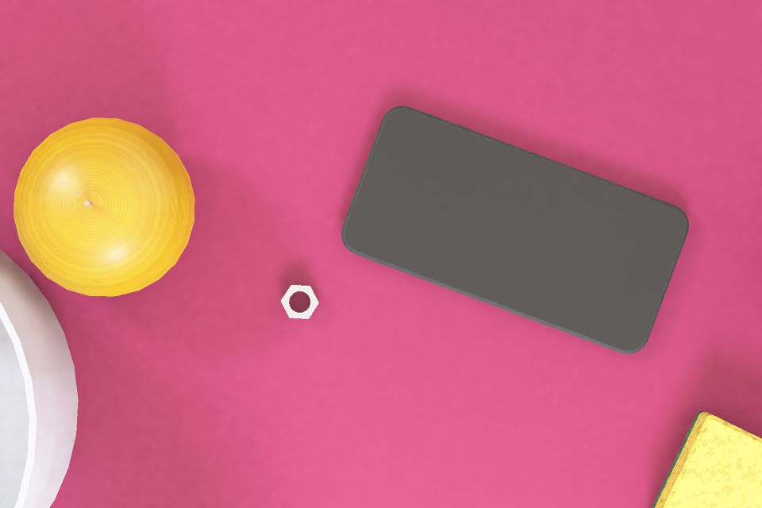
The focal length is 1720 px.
Q: Please determine how far apart the nut at 290,310 and the phone at 514,229 are.
A: 12 centimetres
Q: What distance separates the point at 636,190 from the camera?
A: 84 centimetres
Q: Tell me how far into the scene the nut at 290,310 sits, measured from the camera.
A: 84 centimetres
